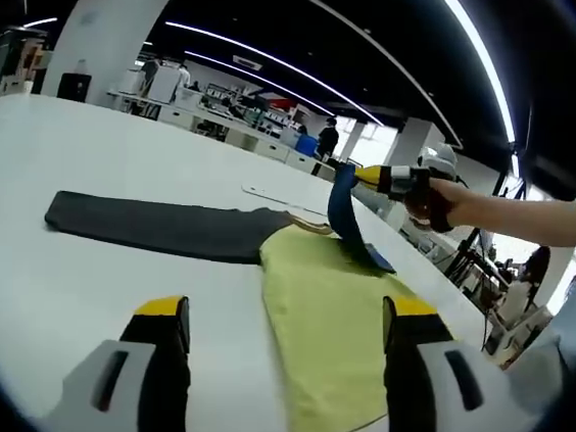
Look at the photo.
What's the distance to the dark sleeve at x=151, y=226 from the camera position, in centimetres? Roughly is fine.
25 cm
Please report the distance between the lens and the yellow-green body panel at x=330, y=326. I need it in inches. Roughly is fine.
9 in
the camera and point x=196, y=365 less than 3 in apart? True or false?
false
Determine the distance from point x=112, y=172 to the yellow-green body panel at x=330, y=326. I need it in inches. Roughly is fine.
18 in
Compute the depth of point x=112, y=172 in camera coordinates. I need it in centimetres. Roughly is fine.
31 cm
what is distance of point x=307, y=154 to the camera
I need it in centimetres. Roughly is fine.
274 cm
